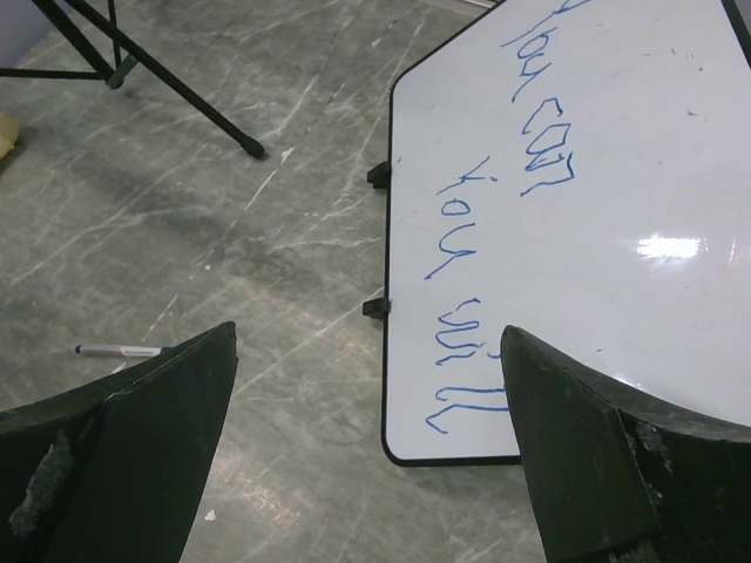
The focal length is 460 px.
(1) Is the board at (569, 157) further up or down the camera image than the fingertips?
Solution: up
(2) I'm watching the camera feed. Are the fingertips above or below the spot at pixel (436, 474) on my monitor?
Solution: above
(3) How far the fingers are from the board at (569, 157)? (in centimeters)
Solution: 25.4 centimeters
